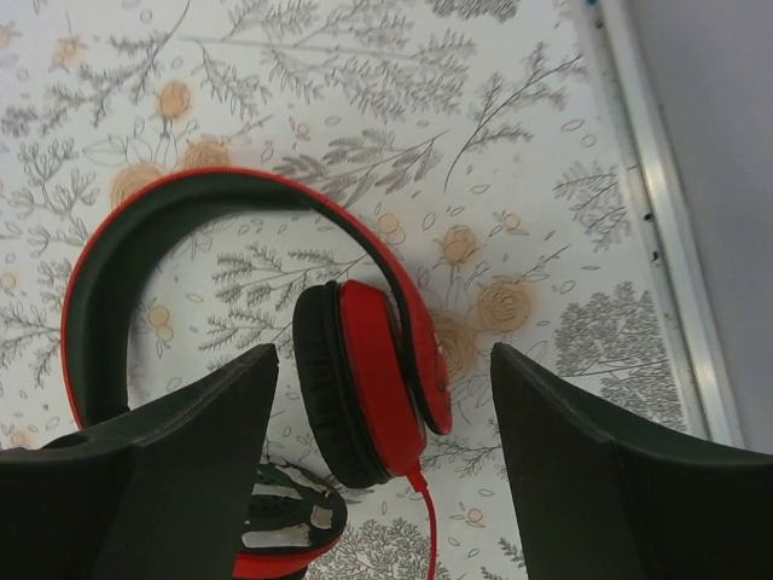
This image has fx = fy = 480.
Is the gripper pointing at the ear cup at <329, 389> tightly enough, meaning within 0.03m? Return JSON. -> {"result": false}
